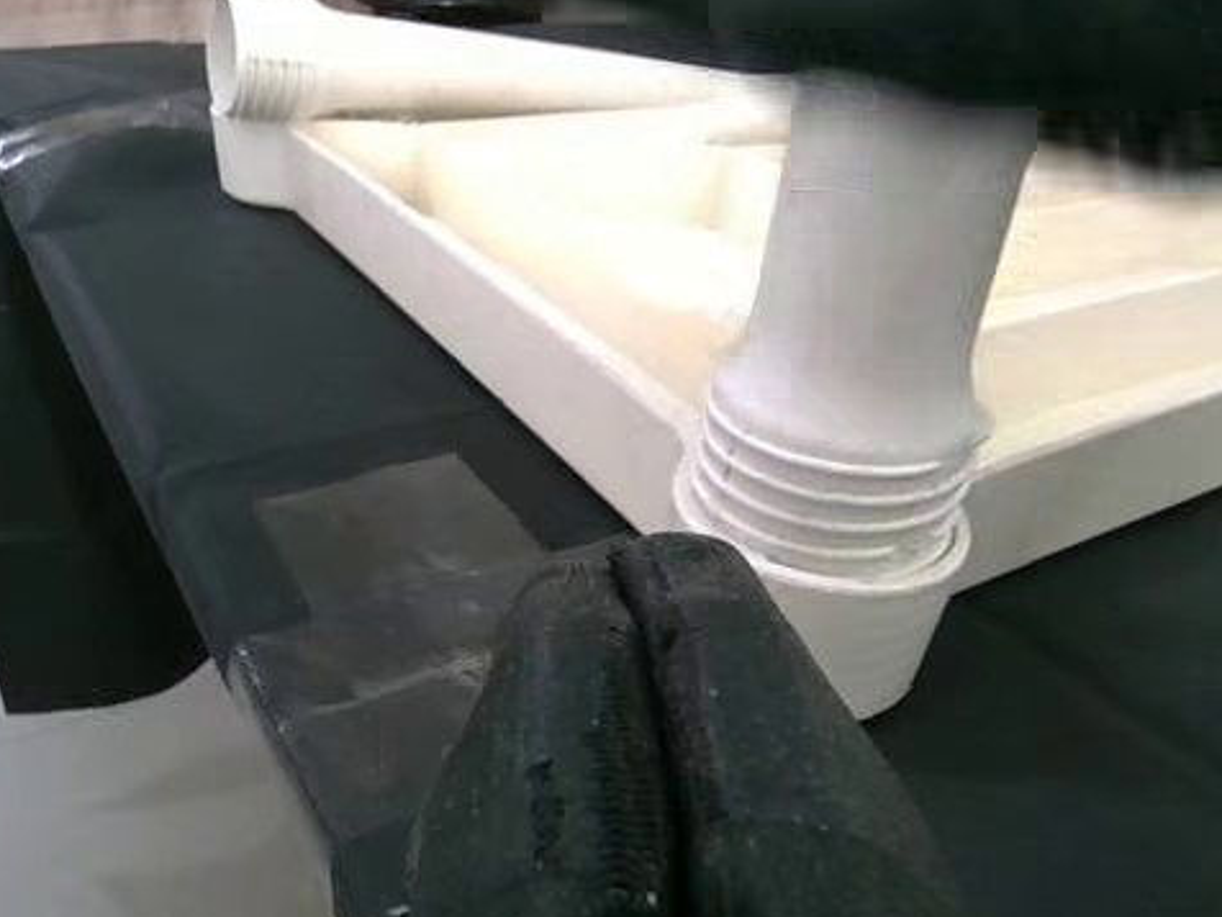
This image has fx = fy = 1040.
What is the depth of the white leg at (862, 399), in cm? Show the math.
True span ~ 4.4 cm
Endpoints: (720, 375), (981, 419)
Apparent span = sqrt((981 - 720)**2 + (419 - 375)**2) = 265 px
Distance = focal length * true span / apparent span = 1040 * 4.4 / 265 = 17.3 cm
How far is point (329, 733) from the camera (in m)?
0.19
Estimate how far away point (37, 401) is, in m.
0.70
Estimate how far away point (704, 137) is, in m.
0.39
